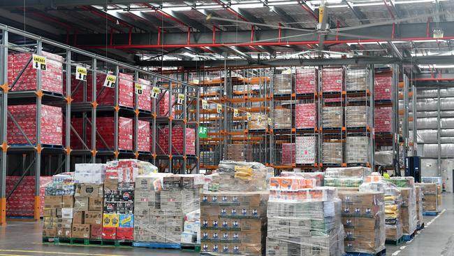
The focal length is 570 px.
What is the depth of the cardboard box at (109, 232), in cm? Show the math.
Edge pixels: (101, 233), (116, 233)
Physical span ≈ 29.5 cm
Span in the image = 116 − 101 = 15 px
Depth = focal length × physical span ÷ span in the image = 570 × 29.5 ÷ 15 = 1121.0 cm
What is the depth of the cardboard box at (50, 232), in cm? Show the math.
Edge pixels: (42, 232), (56, 232)
Physical span ≈ 28.7 cm
Span in the image = 56 − 42 = 14 px
Depth = focal length × physical span ÷ span in the image = 570 × 28.7 ÷ 14 = 1168.5 cm
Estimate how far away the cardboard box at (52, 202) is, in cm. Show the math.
Edge pixels: (44, 201), (61, 201)
Physical span ≈ 36.9 cm
Span in the image = 61 − 44 = 17 px
Depth = focal length × physical span ÷ span in the image = 570 × 36.9 ÷ 17 = 1237.2 cm
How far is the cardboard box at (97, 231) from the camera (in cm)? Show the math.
Edge pixels: (96, 223), (96, 239)
Physical span ≈ 30.7 cm
Span in the image = 239 − 223 = 16 px
Depth = focal length × physical span ÷ span in the image = 570 × 30.7 ÷ 16 = 1093.7 cm
